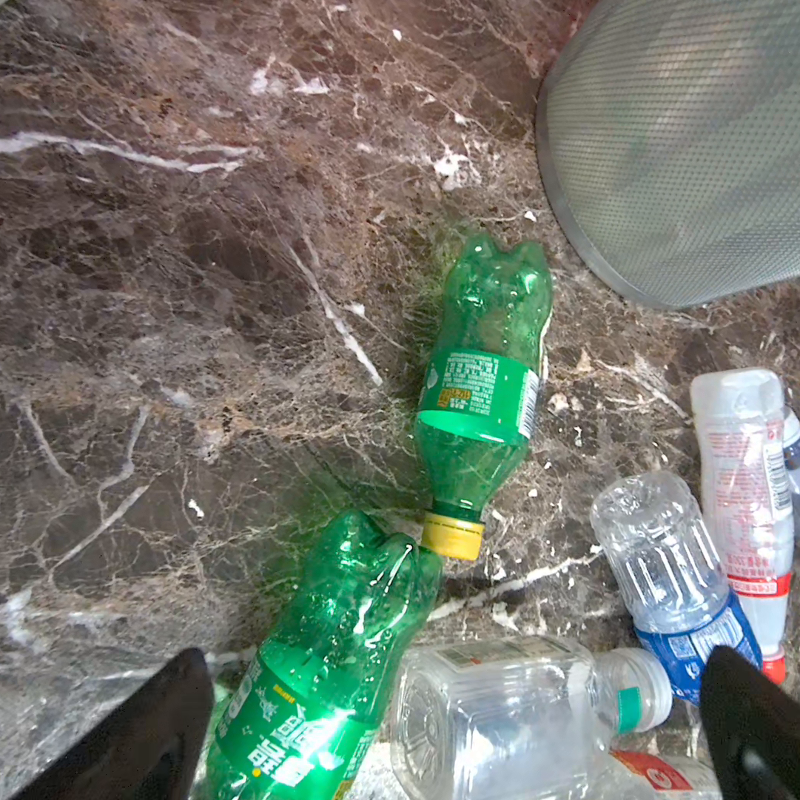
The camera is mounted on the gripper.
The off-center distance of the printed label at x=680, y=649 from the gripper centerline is 13.6 cm right.
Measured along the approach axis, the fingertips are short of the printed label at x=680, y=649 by 13.3 cm.
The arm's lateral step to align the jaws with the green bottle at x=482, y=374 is 1.8 cm right.
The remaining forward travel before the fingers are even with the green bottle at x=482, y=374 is 16.0 cm.
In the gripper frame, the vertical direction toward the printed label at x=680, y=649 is down.
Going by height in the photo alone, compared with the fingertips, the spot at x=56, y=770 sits lower.
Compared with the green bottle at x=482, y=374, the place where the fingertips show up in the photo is lower.
